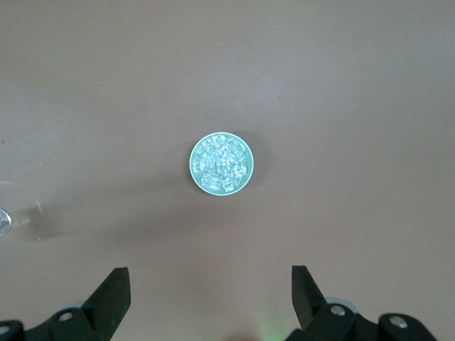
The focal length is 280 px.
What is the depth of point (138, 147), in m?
0.620
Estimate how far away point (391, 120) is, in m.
0.623
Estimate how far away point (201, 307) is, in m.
0.692
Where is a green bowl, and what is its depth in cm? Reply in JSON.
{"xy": [220, 192], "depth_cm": 60.0}
